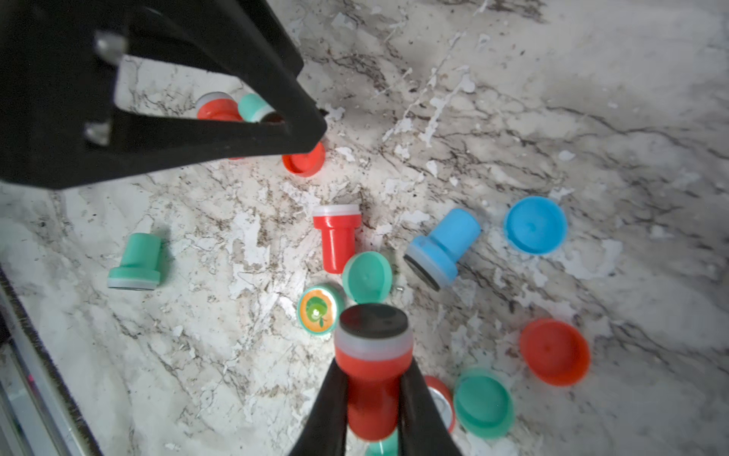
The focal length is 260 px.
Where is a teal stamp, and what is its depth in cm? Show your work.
Location: (136, 260)
Endpoints: (133, 289), (135, 233)
Span in pixels = √((135 − 133)² + (289 − 233)²) = 56 px
Real span ≈ 3.6 cm
Distance = focal length × real span ÷ span in pixels = 260 × 3.6 ÷ 56 = 16.7 cm
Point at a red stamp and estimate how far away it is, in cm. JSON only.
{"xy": [373, 356], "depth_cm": 7.3}
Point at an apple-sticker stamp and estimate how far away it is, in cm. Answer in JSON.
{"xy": [318, 310], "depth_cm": 14.4}
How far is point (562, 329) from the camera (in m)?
0.116
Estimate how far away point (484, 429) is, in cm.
11.9
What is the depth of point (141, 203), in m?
0.196
